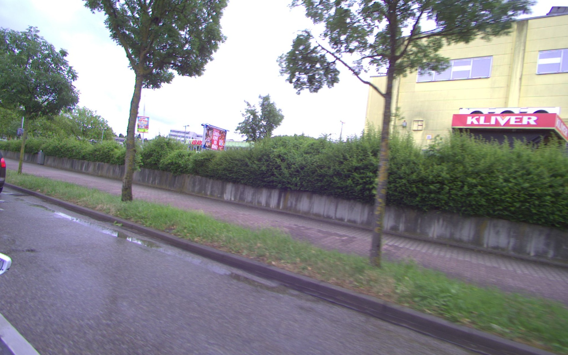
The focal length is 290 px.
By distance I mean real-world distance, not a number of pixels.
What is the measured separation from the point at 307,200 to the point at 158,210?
6197 mm

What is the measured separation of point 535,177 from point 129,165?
1154cm

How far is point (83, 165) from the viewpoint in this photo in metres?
22.0

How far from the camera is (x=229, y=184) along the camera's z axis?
14395 mm

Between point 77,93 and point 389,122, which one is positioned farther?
point 77,93

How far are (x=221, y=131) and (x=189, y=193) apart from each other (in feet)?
79.0

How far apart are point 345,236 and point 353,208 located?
107 inches

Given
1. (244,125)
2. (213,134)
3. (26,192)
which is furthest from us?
(213,134)

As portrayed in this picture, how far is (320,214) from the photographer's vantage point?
38.6 feet

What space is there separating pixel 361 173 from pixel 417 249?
3.54 m

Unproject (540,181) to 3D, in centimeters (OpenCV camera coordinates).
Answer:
(694, -10, 794)

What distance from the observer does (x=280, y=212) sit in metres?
12.2

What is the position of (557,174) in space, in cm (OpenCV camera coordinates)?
(750, -30, 803)

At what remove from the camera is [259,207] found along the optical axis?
42.8ft

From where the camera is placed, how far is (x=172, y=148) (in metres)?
17.3

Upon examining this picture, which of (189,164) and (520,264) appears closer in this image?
(520,264)

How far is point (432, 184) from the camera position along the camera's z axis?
366 inches

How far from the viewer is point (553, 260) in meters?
8.04

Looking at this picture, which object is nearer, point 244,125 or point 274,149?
point 274,149

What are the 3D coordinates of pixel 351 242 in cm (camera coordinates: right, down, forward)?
(178, 148, 790)

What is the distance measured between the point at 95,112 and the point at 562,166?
278ft

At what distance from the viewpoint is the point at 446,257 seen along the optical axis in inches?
285

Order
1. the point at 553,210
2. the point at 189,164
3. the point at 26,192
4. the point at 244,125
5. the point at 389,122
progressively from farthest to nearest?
the point at 189,164, the point at 244,125, the point at 26,192, the point at 553,210, the point at 389,122
